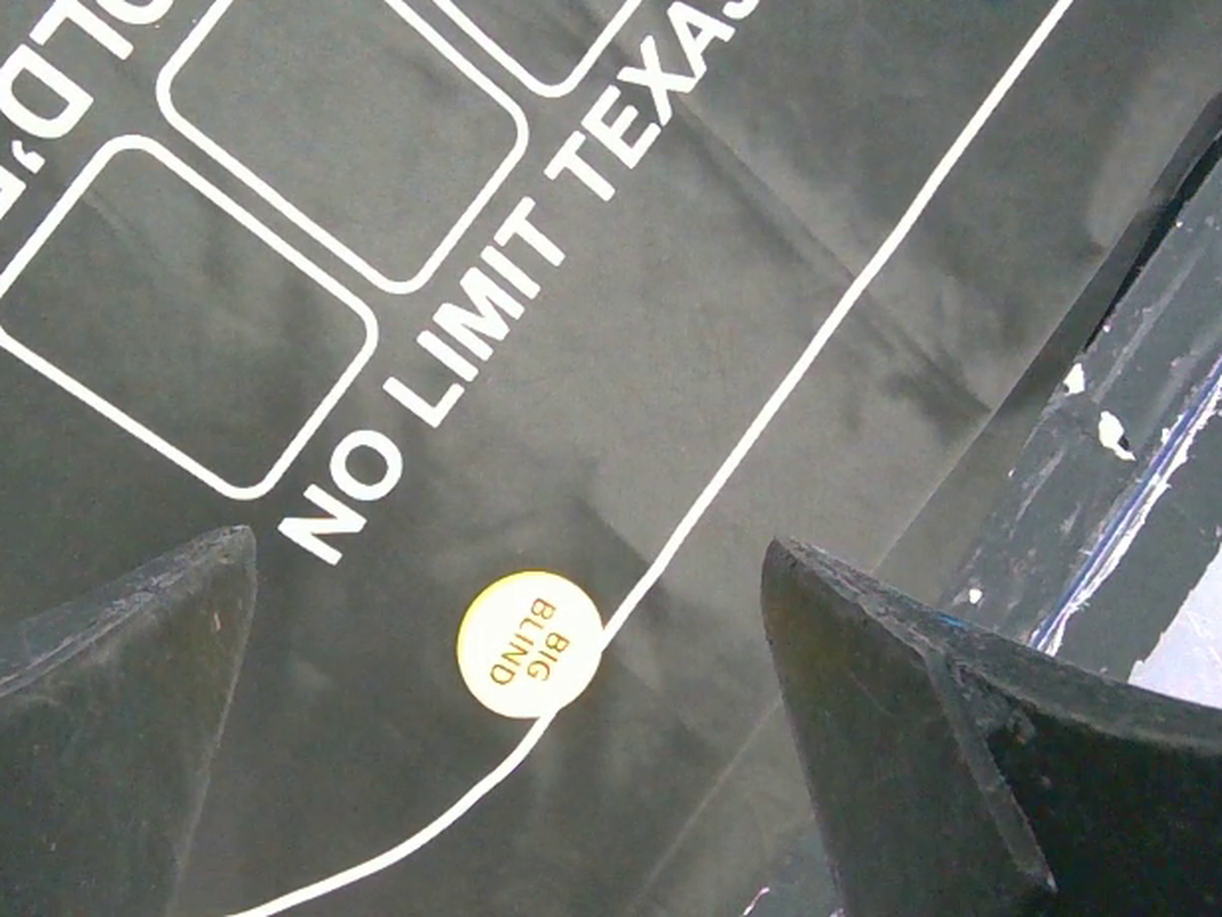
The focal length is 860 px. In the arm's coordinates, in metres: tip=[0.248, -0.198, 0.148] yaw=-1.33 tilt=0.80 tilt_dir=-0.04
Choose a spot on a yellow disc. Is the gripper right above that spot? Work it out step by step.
Yellow disc: pixel (530, 634)
Spot straight below the gripper: (394, 458)
Offset right in the picture ≈ 0.046 m
Offset up in the picture ≈ -0.062 m
Picture right, in the arm's axes = (cos(yaw), sin(yaw)) = (cos(-1.33), sin(-1.33)) = (0.238, -0.971)
Picture up, in the arm's axes = (-sin(yaw), cos(yaw)) = (0.971, 0.238)
Move = offset right × picture right + offset up × picture up = 0.046 × (0.238, -0.971) + (-0.062) × (0.971, 0.238) = (-0.049, -0.059) m
New position = tip + move = (0.248, -0.198) + (-0.049, -0.059) = (0.199, -0.257) m
Distance to move = √((-0.049)² + (-0.059)²) = 0.077 m
Lined up (within 0.02 m)? 0.077 ≥ 0.02, so no
